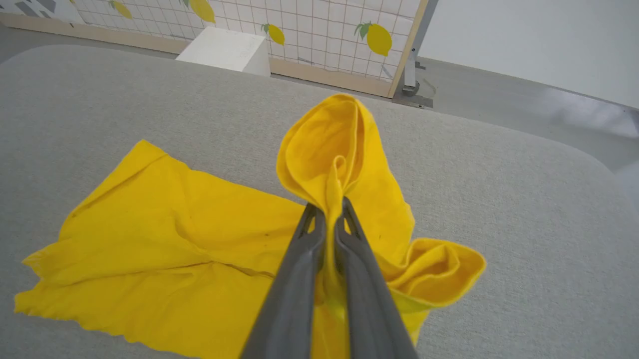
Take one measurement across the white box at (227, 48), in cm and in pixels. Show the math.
Physical size: about 24.8 cm
Opposite edges: (191, 42), (268, 56)
Size in pixels = sqrt((268 - 191)^2 + (56 - 42)^2) = 78 px
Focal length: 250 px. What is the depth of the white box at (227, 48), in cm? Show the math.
Depth = focal length * physical size / size in pixels = 250 * 24.8 / 78 = 79.5 cm
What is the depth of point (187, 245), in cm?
21.5
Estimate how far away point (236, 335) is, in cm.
20.0
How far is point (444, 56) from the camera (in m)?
0.89
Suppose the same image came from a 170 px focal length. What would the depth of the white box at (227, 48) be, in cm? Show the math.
Depth = focal length * physical size / size in pixels = 170 * 24.8 / 78 = 54.1 cm
